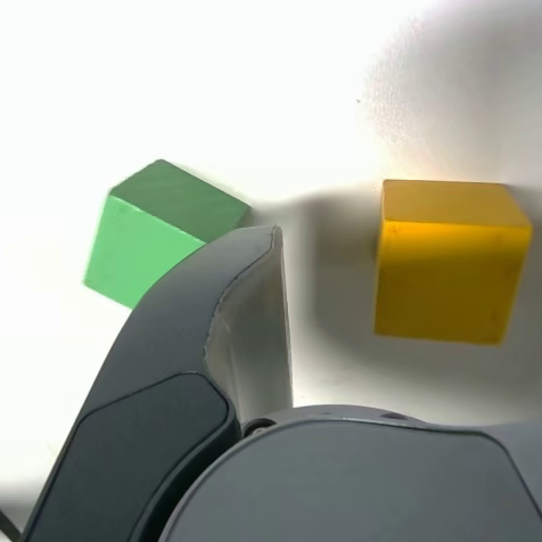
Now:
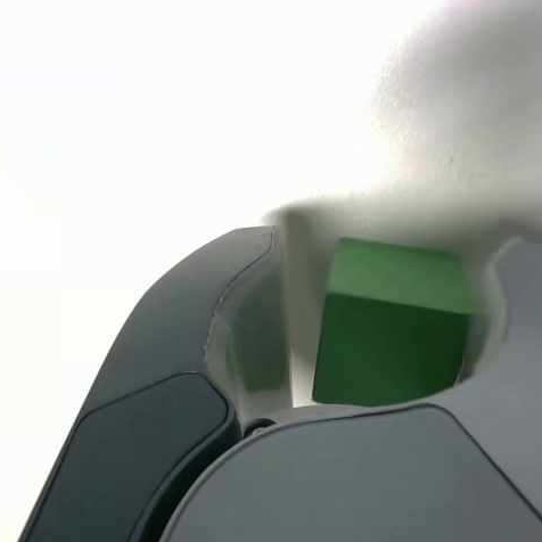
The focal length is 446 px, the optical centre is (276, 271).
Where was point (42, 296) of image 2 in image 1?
out of view
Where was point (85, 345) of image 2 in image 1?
out of view
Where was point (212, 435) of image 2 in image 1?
on the gripper
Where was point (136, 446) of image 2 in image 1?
on the gripper
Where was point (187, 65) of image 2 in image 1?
out of view
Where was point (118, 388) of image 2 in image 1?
on the gripper
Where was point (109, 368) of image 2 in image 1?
on the gripper
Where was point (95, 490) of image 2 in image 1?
on the gripper
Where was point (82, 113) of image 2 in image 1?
out of view
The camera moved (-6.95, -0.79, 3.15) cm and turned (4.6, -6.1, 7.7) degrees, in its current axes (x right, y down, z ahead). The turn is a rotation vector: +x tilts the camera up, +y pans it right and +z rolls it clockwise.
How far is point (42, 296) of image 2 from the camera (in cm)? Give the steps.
Match in image 1: out of view, so can't triangulate
Estimated depth ≈ 20.0 cm
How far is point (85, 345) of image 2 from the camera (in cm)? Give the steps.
Match in image 1: out of view, so can't triangulate
Estimated depth ≈ 20.7 cm
